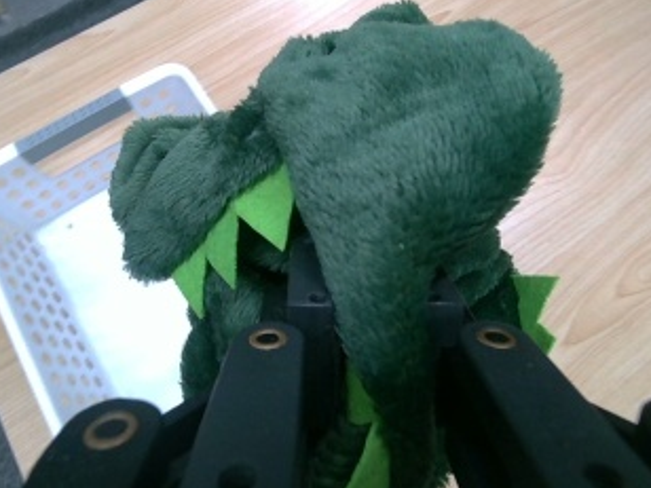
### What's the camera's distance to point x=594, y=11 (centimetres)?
43.0 centimetres

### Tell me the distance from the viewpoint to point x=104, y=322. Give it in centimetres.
32.5 centimetres

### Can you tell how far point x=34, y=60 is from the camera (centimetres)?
41.2 centimetres

